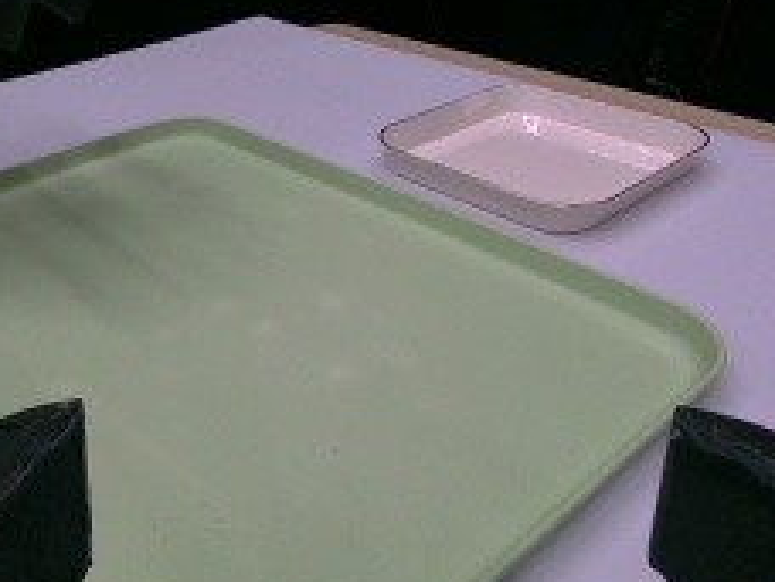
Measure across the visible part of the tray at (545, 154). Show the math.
Physical size ≈ 15.6 cm
Opposite edges: (398, 122), (655, 187)
Apparent size = √((655 - 398)² + (187 - 122)²) = 265 px
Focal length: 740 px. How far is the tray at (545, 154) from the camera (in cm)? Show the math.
Distance from the camera = focal length × physical size / apparent size = 740 × 15.6 / 265 = 43.6 cm
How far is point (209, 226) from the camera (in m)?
0.390
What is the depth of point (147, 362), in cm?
30.2
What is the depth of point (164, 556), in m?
0.226
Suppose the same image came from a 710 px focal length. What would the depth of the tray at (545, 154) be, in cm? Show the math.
Distance from the camera = focal length × physical size / apparent size = 710 × 15.6 / 265 = 41.8 cm
